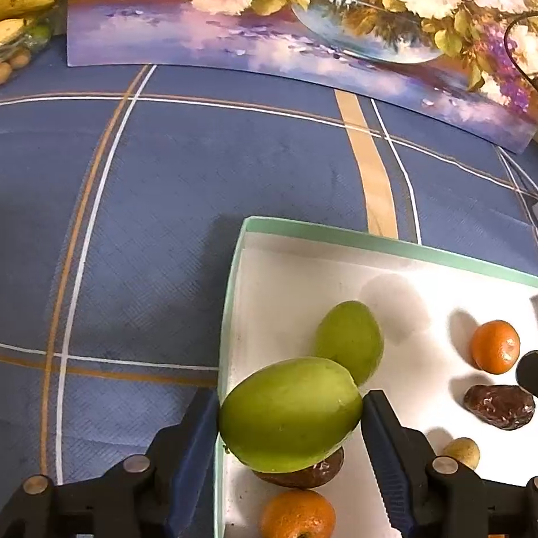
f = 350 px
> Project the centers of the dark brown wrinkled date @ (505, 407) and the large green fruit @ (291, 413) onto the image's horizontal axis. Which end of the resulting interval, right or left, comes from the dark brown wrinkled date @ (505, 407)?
right
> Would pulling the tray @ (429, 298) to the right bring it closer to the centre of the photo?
no
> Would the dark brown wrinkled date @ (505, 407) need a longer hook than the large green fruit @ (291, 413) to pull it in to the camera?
yes
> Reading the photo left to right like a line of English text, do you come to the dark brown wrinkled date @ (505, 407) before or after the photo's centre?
after
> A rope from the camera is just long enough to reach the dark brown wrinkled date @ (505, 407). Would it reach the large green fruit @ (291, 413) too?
yes
